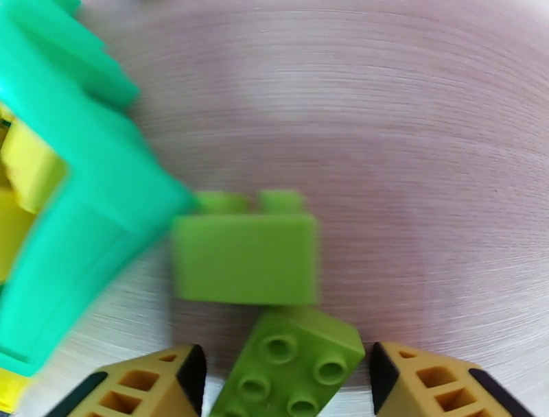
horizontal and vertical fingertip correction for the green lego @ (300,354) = 0.3 centimeters to the right, then 1.8 centimeters up.
